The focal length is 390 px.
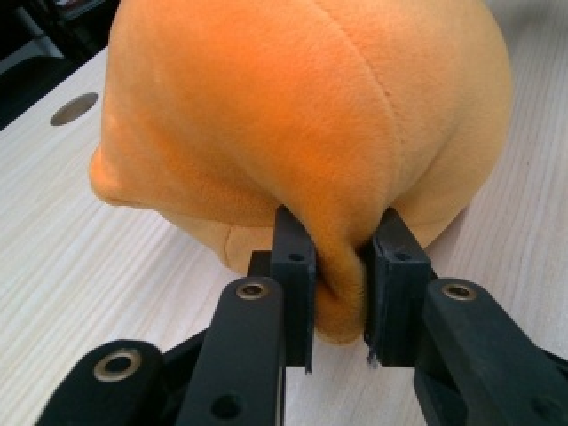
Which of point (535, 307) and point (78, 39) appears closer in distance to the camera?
point (535, 307)

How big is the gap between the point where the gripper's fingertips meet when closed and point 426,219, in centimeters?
2.9

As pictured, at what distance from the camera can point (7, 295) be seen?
217 millimetres

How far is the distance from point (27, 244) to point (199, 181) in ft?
0.665

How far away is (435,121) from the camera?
8.7 centimetres

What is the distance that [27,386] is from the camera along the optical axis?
0.171 m

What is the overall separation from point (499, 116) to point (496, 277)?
63mm

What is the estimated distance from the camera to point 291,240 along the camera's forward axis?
83mm

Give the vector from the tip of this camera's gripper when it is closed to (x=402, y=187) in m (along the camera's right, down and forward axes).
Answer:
(0.013, -0.013, -0.026)

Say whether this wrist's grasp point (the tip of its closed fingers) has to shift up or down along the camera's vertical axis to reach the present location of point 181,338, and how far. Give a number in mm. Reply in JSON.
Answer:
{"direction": "down", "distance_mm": 44}

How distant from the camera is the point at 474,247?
14.2 centimetres

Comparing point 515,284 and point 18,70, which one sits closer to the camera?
point 515,284

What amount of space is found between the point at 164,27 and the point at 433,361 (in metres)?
0.092

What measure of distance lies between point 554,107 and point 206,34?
16.6 centimetres

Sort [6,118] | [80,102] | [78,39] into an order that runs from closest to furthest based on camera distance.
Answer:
1. [80,102]
2. [6,118]
3. [78,39]

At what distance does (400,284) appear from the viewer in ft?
0.241

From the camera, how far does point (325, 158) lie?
0.076m

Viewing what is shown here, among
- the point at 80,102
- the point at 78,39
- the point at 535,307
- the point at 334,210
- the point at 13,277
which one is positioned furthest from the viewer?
the point at 78,39

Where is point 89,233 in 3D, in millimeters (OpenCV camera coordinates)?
(-113, 12, 228)

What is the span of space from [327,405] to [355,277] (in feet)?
0.205

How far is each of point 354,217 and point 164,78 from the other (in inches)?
2.28

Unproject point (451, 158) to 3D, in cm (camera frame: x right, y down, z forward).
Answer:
(4.1, -1.3, 9.3)

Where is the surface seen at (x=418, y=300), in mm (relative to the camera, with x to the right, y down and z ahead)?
(26, 17, 74)

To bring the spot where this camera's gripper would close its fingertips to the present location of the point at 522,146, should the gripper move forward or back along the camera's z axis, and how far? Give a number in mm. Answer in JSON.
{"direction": "forward", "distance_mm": 51}

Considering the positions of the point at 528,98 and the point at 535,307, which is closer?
the point at 535,307

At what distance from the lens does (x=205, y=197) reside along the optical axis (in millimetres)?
101

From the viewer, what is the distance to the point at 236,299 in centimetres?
6.8
